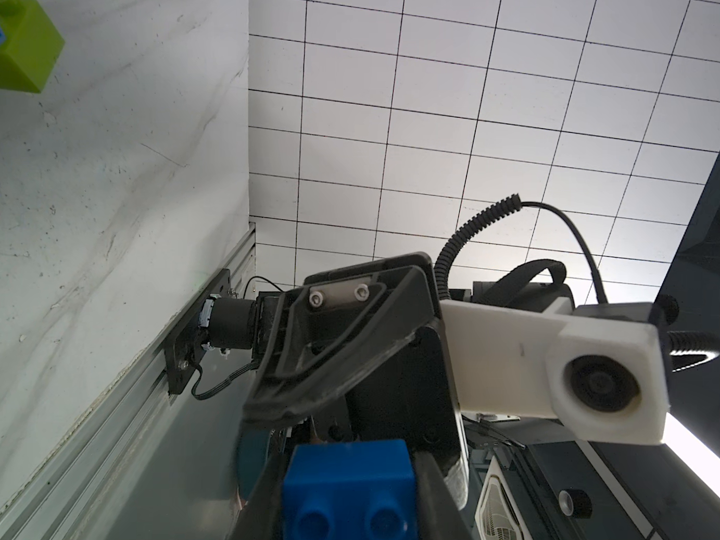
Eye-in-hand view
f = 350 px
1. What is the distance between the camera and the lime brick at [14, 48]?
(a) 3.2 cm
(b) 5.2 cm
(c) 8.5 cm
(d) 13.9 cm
(d) 13.9 cm
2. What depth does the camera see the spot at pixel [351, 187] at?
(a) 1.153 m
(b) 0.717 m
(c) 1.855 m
(b) 0.717 m
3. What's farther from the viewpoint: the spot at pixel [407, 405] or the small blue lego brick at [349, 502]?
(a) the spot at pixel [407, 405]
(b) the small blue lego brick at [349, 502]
(a) the spot at pixel [407, 405]
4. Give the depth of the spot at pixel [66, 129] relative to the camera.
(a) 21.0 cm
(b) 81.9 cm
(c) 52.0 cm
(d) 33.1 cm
(a) 21.0 cm
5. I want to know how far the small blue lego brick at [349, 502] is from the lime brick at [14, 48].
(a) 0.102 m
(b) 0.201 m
(b) 0.201 m
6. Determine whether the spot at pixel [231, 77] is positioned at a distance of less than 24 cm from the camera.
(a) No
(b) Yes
(a) No
